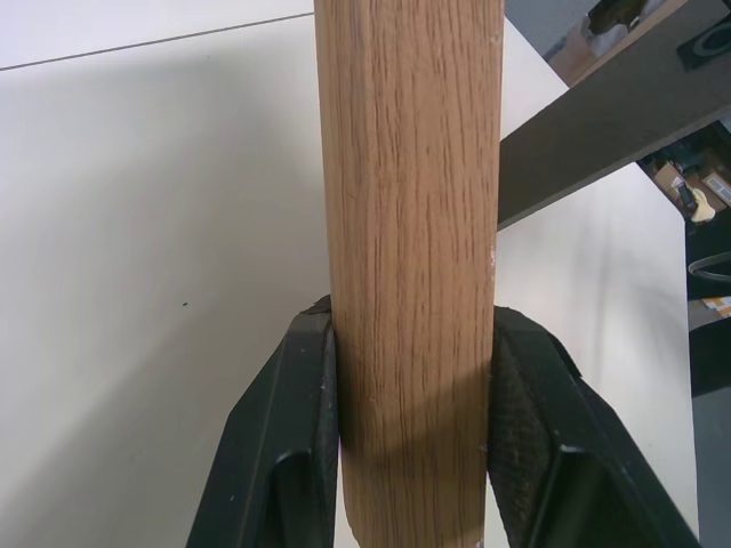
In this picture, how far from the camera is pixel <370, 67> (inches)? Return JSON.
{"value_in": 2.8}
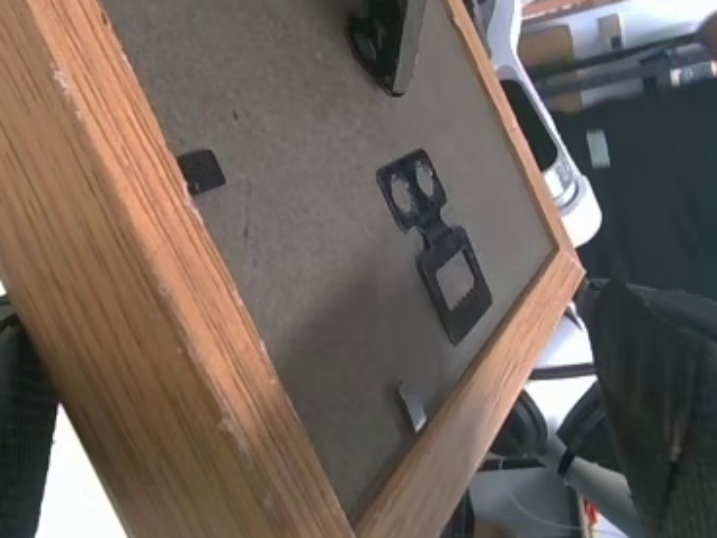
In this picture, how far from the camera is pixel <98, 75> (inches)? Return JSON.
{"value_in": 3.0}
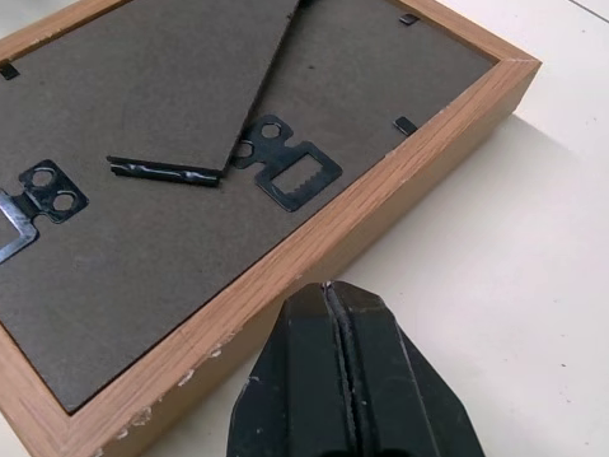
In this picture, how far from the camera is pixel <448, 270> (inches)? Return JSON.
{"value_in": 5.8}
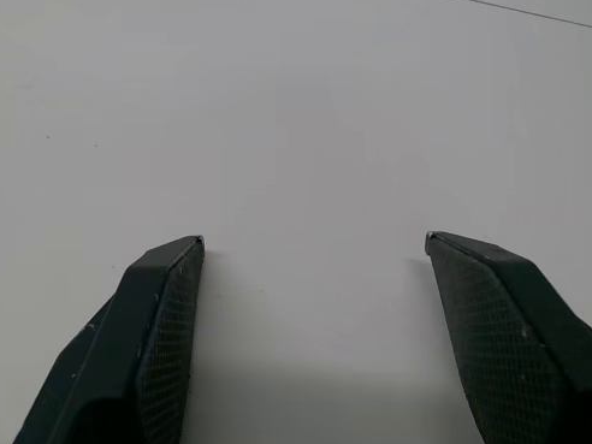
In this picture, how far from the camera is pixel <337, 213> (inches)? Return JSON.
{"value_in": 4.6}
